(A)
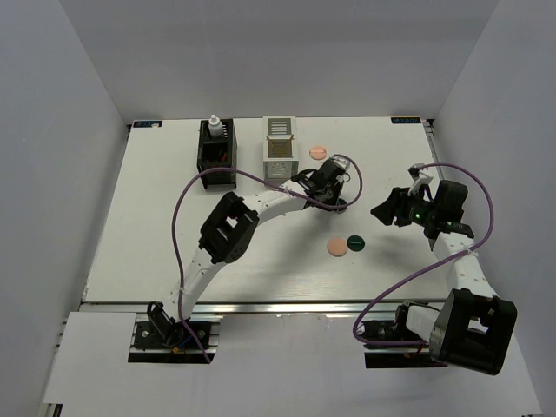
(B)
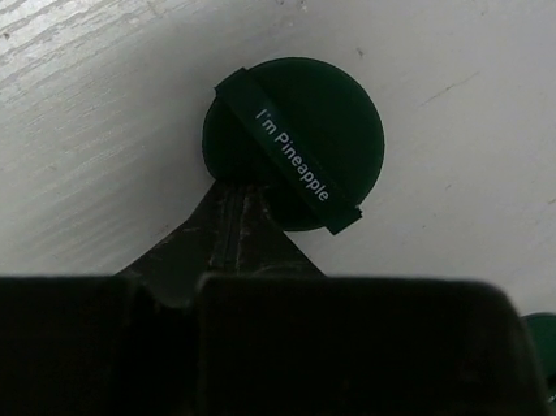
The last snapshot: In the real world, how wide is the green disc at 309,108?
About 2.0 in.

